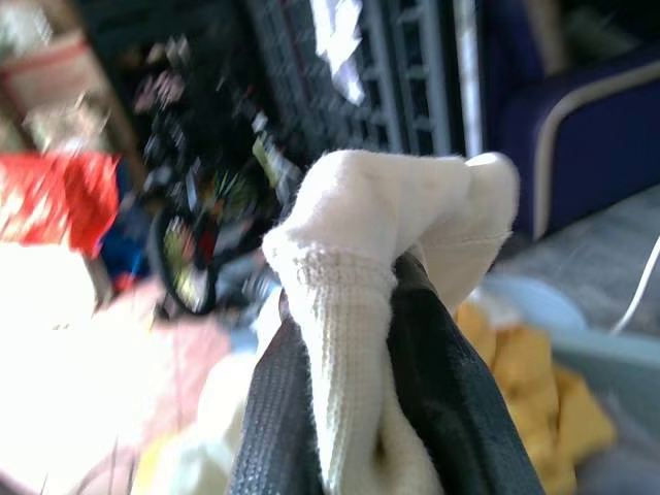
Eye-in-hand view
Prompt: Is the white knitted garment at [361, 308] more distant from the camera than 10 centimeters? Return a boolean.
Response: False

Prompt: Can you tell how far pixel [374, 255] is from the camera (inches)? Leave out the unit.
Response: 2.5

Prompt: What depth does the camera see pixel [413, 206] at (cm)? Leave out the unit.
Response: 8.0

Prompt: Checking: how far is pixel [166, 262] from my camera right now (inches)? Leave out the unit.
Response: 40.9

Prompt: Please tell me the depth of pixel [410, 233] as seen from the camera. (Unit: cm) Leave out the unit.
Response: 8.0

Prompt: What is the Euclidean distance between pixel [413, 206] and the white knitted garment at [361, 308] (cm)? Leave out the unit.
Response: 2.9

